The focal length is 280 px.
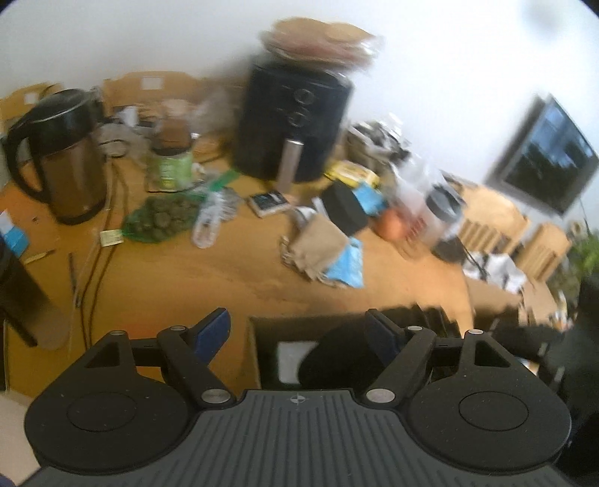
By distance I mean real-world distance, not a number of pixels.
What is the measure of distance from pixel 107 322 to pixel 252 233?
0.321 m

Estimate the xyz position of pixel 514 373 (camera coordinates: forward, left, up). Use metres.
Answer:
(0.053, -0.060, -0.035)

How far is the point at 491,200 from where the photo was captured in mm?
717

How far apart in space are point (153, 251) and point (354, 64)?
1.689 feet

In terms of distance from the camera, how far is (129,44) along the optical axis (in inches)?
23.69

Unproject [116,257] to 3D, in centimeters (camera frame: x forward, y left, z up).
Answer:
(42.9, 32.6, -1.7)

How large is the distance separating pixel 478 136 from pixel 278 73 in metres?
0.969

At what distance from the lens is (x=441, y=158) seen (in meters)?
1.045

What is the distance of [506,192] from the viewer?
118.3 centimetres

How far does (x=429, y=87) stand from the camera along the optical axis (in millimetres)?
806

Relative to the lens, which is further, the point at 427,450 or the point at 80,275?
the point at 80,275

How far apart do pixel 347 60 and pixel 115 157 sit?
23.65 inches

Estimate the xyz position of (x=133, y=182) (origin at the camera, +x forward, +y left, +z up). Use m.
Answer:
(0.553, 0.379, 0.150)

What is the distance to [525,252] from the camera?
84.4 cm

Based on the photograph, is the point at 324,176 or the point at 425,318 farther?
the point at 324,176

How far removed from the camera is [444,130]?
939mm

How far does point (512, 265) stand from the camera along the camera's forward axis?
77.5 cm

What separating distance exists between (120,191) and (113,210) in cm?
6.3

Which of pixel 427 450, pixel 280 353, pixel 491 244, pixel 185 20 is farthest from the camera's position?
pixel 491 244

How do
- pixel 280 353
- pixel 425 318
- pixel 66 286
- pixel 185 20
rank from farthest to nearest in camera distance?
pixel 185 20 → pixel 66 286 → pixel 425 318 → pixel 280 353

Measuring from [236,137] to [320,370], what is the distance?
0.550m

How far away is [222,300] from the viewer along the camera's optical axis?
17.39 inches

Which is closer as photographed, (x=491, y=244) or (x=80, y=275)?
(x=80, y=275)
